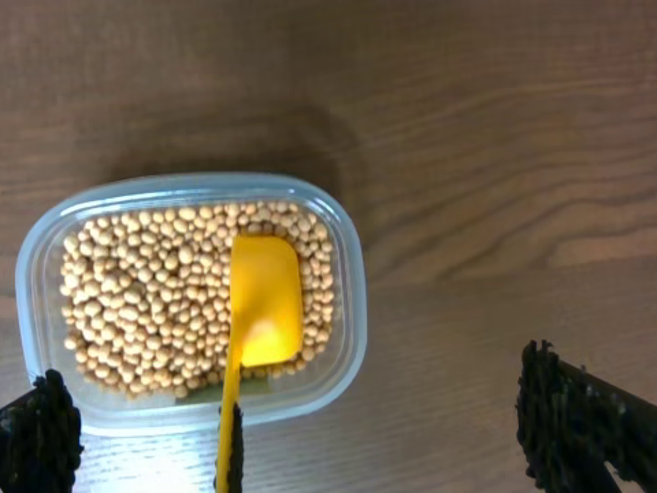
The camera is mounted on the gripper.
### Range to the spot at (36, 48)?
about 24.4 cm

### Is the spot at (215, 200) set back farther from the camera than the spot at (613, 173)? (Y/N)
N

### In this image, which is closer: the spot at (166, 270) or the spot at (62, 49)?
the spot at (166, 270)

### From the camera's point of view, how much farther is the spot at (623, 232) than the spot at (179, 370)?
about 11.8 cm

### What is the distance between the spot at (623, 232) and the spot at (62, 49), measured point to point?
about 39.3 cm

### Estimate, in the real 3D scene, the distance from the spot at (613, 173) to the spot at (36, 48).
about 38.8 cm

